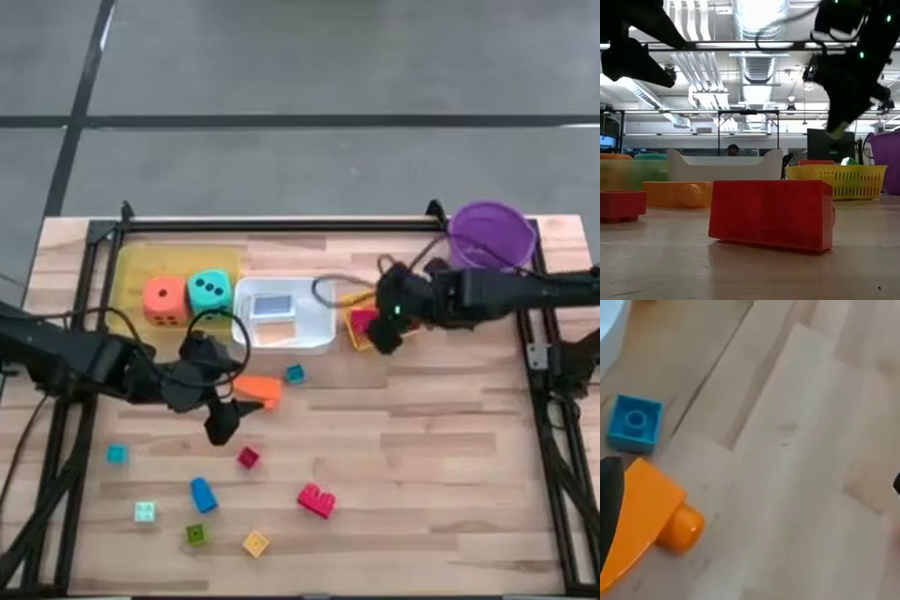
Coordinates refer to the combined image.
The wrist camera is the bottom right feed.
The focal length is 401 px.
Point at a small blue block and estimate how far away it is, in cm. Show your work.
Location: (635, 423)
Edges: (629, 452), (639, 397)
Size in pixels = √((639 - 629)² + (452 - 397)²) = 56 px
Real size ≈ 3.8 cm
Depth = focal length × real size / size in pixels = 401 × 3.8 / 56 = 27.2 cm
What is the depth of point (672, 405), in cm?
30.5
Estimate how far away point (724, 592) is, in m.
0.247
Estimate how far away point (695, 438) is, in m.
0.295
